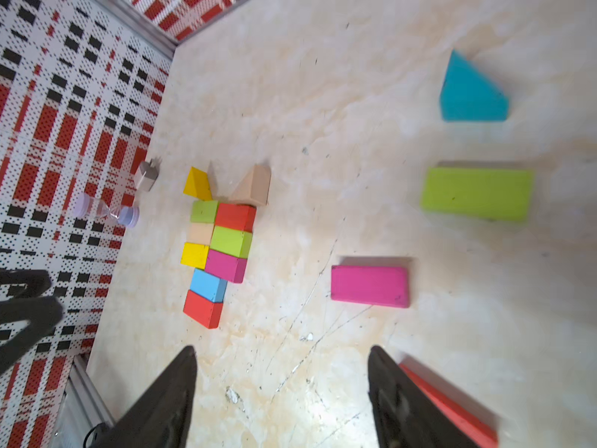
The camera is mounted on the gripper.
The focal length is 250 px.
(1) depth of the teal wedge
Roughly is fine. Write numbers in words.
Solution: One hundred seventy-five millimetres.
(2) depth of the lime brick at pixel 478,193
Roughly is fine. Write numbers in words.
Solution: One hundred seventy-one millimetres.
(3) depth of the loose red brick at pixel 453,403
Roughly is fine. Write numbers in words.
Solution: One hundred sixty-two millimetres.
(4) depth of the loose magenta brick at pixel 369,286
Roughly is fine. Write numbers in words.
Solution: Two hundred one millimetres.
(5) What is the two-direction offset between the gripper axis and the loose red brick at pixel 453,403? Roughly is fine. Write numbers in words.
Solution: One hundred thirteen millimetres right, eighty-four millimetres down.
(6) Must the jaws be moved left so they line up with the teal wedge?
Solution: No.
